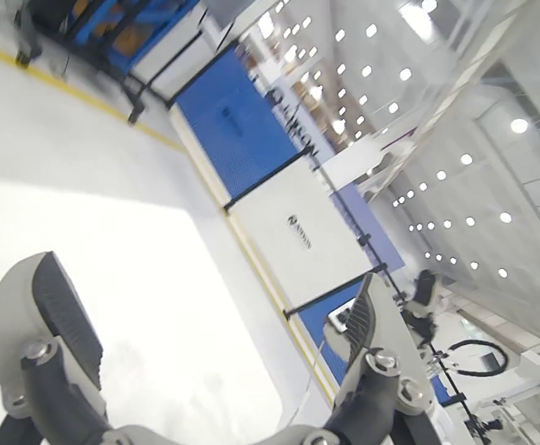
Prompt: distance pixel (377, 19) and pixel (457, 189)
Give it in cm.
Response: ~502.5 cm

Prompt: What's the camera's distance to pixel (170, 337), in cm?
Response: Estimated at 46.3 cm.

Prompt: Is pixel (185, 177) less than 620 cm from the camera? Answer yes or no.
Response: Yes

